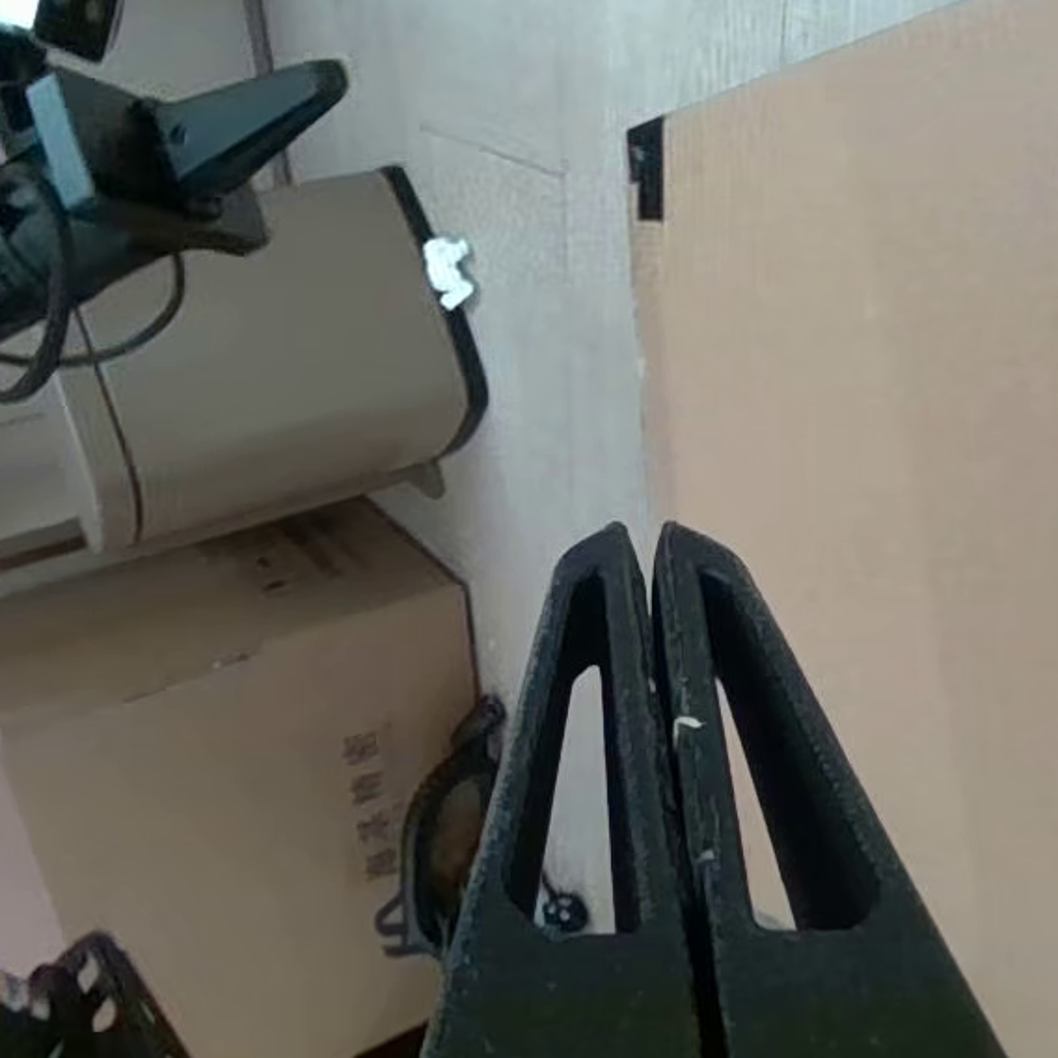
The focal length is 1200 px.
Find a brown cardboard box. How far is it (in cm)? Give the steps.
Position in the image: (231, 680)
Endpoints: (43, 875), (430, 765)
Apparent size = sqrt((430 - 43)^2 + (875 - 765)^2) = 402 px
Actual size: about 36.2 cm
Distance from the camera = focal length * actual size / apparent size = 1200 * 36.2 / 402 = 108.1 cm
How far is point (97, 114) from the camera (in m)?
0.42
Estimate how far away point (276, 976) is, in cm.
121.4
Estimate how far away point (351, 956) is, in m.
1.25
